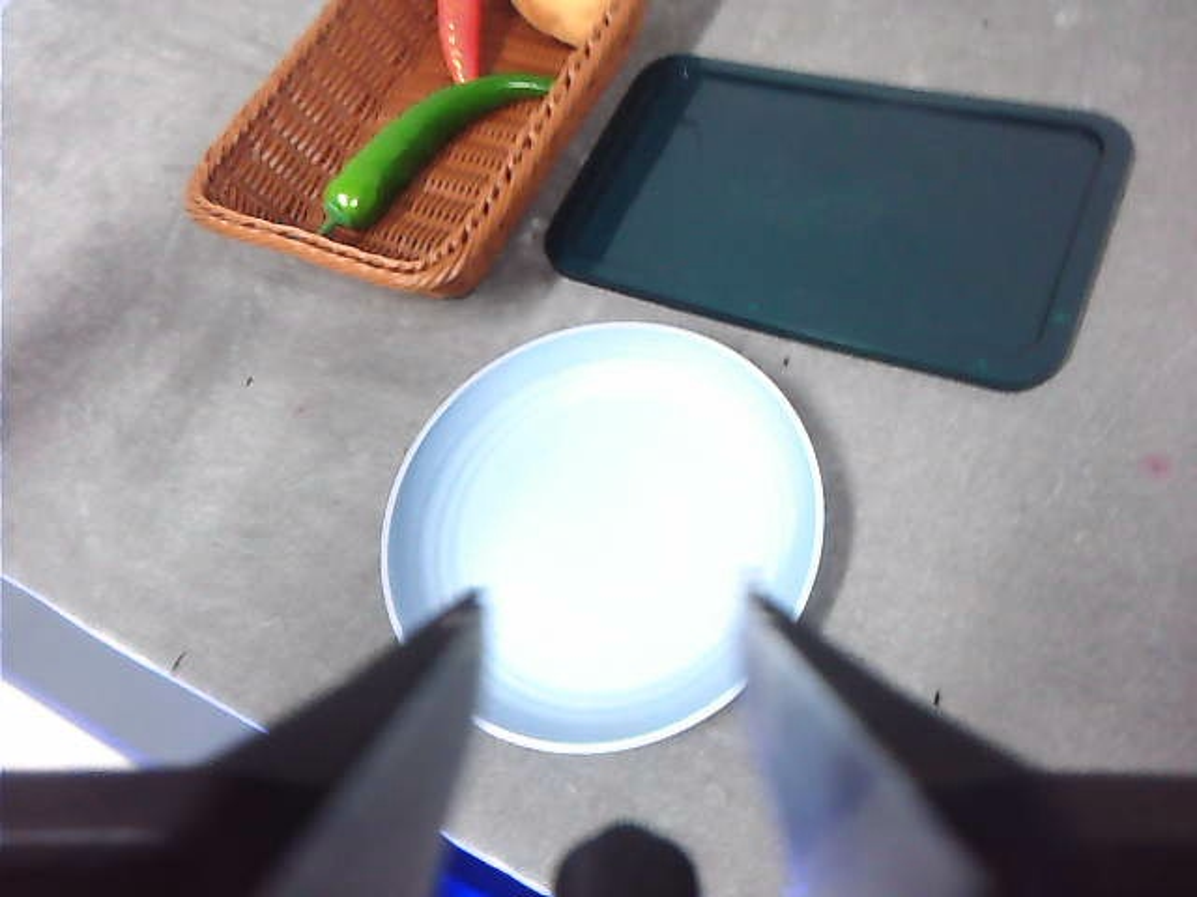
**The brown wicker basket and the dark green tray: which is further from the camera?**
The brown wicker basket.

